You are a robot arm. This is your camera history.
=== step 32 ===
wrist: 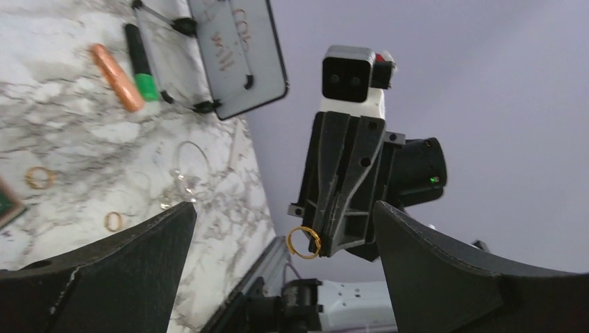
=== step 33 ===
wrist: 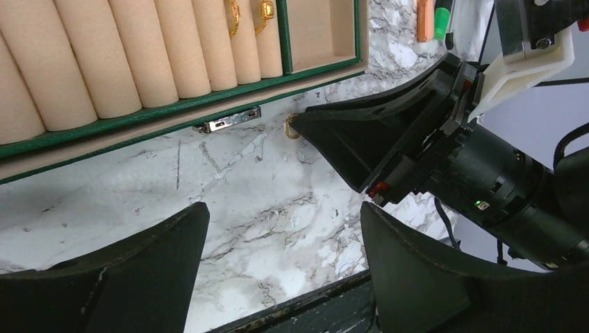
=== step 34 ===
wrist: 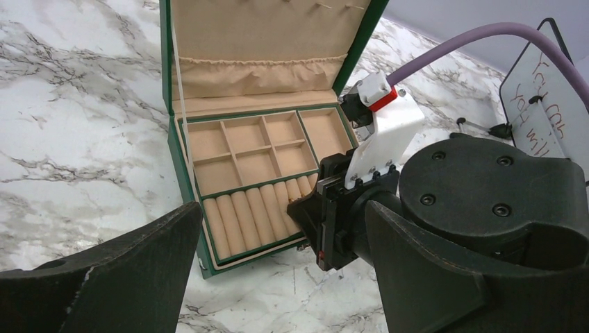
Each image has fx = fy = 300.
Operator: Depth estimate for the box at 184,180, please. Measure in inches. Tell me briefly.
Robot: Close to 12.2 inches.
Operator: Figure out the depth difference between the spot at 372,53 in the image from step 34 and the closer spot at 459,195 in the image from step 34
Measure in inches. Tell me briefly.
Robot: 18.5 inches.
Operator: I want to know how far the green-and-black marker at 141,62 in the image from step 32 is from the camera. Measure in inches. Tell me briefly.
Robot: I'd estimate 16.1 inches.
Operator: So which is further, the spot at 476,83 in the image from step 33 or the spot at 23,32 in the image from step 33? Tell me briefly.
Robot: Probably the spot at 476,83 in the image from step 33.
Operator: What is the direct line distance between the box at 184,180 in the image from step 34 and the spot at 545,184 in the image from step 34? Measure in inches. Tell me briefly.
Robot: Best guess: 11.3 inches.
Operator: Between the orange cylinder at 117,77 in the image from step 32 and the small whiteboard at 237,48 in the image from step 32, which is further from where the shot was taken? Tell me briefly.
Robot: The small whiteboard is further away.
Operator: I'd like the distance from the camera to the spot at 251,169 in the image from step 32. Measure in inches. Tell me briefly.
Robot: It's 29.3 inches away.
